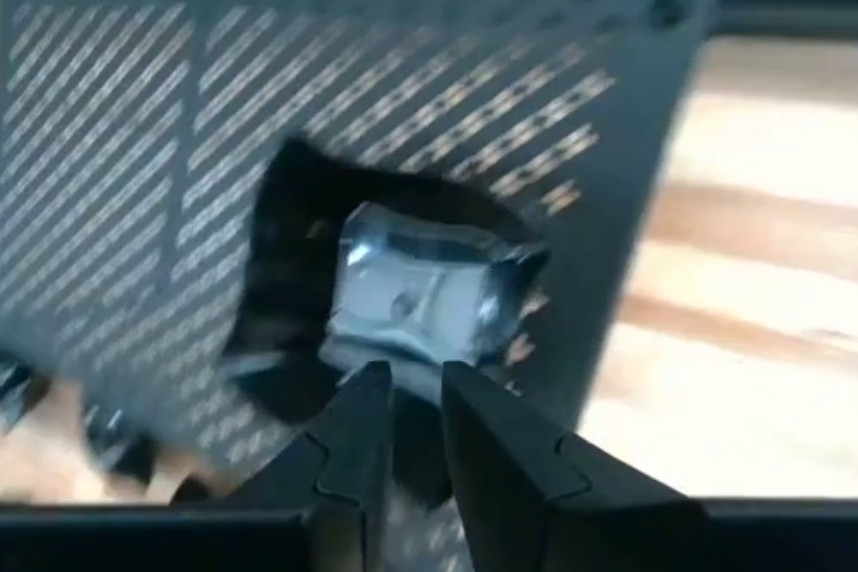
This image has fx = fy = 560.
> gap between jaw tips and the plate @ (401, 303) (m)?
about 0.062m
